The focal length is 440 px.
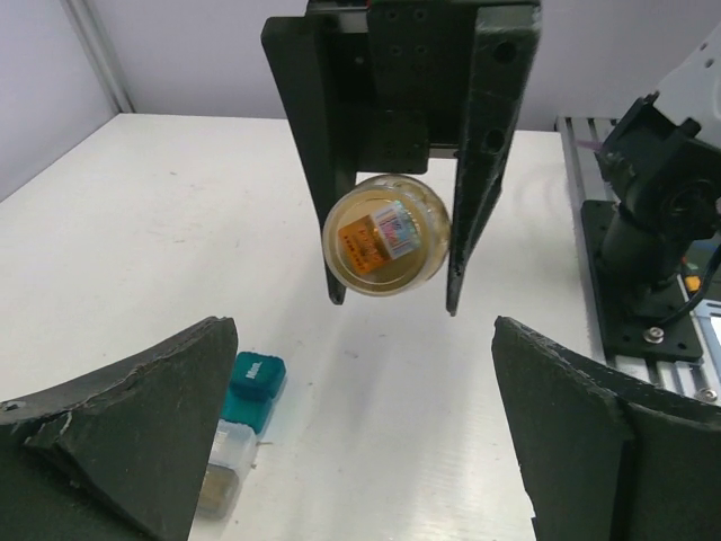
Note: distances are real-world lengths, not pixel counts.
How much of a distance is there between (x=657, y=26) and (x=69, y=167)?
791mm

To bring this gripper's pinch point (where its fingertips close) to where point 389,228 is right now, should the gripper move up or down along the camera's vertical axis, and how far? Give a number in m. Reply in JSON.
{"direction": "up", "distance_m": 0.034}

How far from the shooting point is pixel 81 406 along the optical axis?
2.94 inches

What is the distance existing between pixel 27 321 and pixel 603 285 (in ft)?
1.751

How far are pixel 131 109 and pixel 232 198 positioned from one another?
39.0 centimetres

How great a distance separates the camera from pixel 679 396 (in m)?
0.084

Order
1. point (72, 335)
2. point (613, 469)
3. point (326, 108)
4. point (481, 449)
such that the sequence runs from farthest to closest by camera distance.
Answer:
point (72, 335), point (481, 449), point (326, 108), point (613, 469)

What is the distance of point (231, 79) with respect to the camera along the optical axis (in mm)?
692

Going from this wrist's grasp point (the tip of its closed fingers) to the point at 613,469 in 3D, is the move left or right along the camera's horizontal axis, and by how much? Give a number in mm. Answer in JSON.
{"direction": "right", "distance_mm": 44}

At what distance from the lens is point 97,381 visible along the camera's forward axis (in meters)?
0.089

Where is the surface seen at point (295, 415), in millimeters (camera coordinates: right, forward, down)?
(-49, 330, 105)

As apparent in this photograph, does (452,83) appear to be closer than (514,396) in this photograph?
No

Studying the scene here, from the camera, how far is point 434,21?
0.519 ft

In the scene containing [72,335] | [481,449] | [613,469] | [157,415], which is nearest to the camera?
[613,469]

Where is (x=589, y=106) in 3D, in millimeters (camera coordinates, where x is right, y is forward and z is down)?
(317, 607, -234)

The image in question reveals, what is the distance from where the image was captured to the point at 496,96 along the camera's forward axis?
0.530 ft

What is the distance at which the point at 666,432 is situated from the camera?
0.204 feet

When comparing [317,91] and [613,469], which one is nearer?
[613,469]

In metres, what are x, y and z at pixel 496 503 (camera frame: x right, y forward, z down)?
(0.086, 0.278, 0.145)

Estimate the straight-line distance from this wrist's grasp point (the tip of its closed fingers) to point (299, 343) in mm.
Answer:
237

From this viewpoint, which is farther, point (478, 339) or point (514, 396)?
point (478, 339)

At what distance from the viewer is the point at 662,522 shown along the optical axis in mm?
66

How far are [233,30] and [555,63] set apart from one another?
1.494 ft

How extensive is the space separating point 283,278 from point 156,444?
339 millimetres

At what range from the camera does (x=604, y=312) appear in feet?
1.206

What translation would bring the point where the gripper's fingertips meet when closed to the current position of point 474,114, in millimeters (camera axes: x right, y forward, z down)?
(43, 18, -79)

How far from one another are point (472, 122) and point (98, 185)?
1.873 feet
